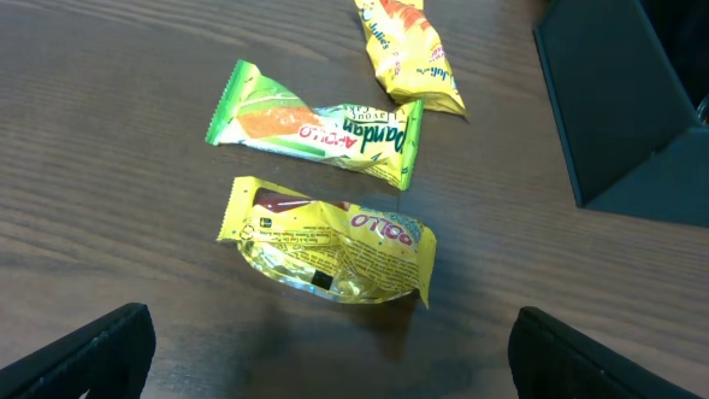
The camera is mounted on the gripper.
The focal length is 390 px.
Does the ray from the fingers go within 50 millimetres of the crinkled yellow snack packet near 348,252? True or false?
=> True.
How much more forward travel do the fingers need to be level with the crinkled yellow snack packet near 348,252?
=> Approx. 81 millimetres.
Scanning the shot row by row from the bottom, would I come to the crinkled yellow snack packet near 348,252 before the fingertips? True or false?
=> False.
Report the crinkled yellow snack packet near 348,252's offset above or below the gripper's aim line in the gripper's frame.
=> 36 millimetres down.
